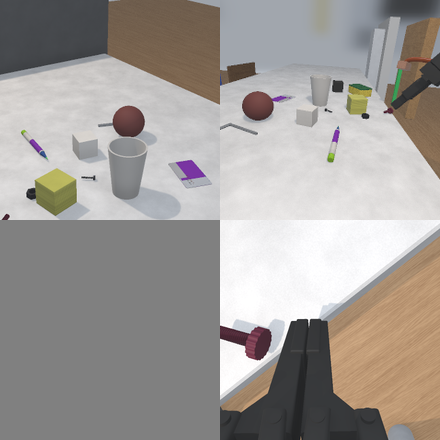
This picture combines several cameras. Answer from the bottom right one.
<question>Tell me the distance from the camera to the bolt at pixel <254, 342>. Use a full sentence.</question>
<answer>Looking through the camera, the bolt at pixel <254, 342> is about 12 cm away.</answer>
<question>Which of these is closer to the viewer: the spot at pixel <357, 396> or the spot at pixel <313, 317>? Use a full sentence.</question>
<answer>Looking at the spot at pixel <357, 396> and the spot at pixel <313, 317>, what sits nearer the lens is the spot at pixel <313, 317>.</answer>
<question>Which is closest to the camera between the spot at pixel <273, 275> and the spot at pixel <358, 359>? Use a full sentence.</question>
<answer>In the depth comparison of the spot at pixel <273, 275> and the spot at pixel <358, 359>, the closer one is the spot at pixel <273, 275>.</answer>
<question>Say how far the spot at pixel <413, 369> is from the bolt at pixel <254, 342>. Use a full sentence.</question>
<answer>The spot at pixel <413, 369> and the bolt at pixel <254, 342> sit about 78 cm from each other.</answer>
